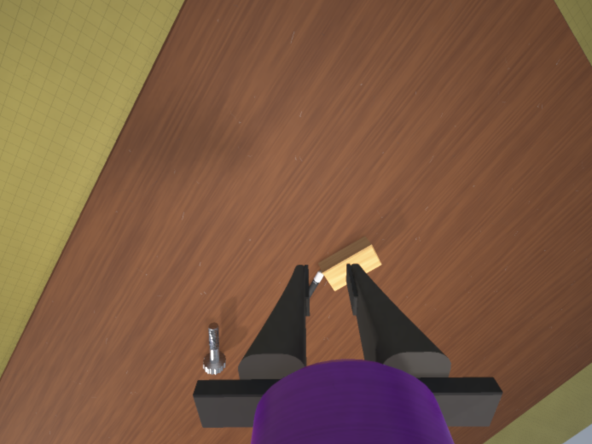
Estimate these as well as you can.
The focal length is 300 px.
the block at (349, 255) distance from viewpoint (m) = 0.348
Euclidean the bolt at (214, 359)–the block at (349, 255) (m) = 0.213
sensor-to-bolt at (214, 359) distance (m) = 0.380
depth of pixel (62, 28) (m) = 0.848
